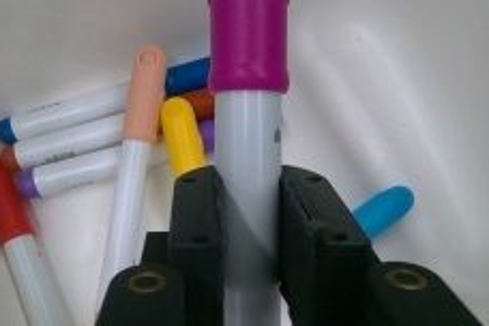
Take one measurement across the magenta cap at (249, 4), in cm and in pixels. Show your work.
Actual span: about 1.6 cm
Edge pixels: (209, 4), (286, 4)
Apparent span = 286 - 209 = 77 px
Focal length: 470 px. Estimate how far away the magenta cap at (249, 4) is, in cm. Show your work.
Depth = focal length * actual span / apparent span = 470 * 1.6 / 77 = 9.8 cm
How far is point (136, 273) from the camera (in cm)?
7.3
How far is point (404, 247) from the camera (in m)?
0.23
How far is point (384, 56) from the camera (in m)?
0.24
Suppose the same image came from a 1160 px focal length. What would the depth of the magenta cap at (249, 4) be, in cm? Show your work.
Depth = focal length * actual span / apparent span = 1160 * 1.6 / 77 = 24.1 cm
